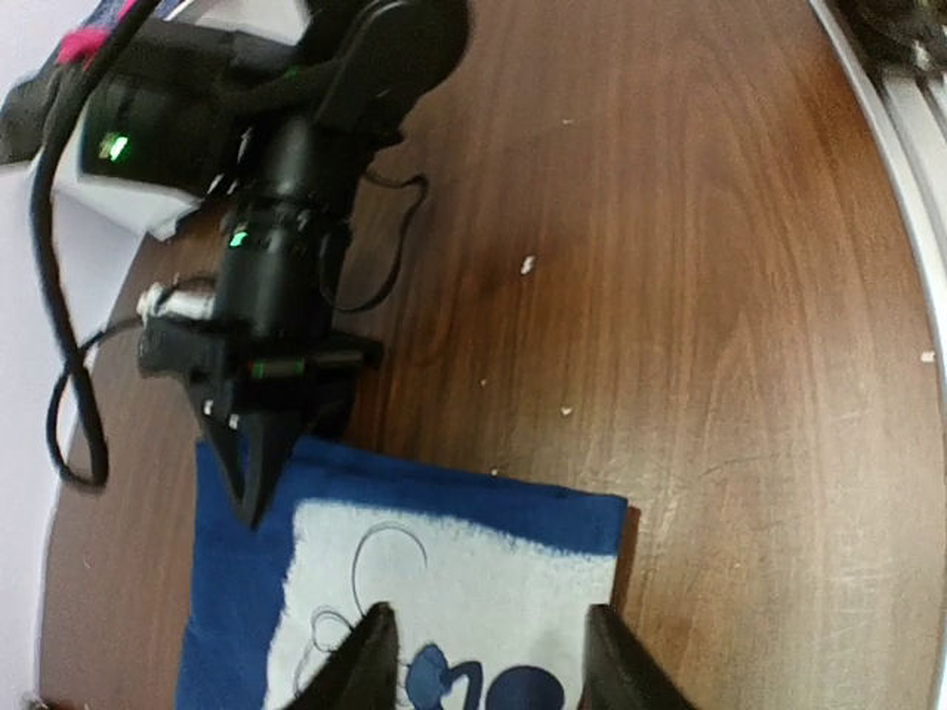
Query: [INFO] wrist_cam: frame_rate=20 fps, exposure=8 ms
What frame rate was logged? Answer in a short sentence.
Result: The logged frame rate was 20 fps.
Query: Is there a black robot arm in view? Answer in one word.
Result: Yes
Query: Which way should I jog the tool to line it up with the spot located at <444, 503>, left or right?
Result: left
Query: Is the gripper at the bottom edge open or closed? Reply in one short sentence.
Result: The gripper is open, with a gap between its two fingers.
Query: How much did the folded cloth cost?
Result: The photo can't show what the cloth cost, so I can't tell.
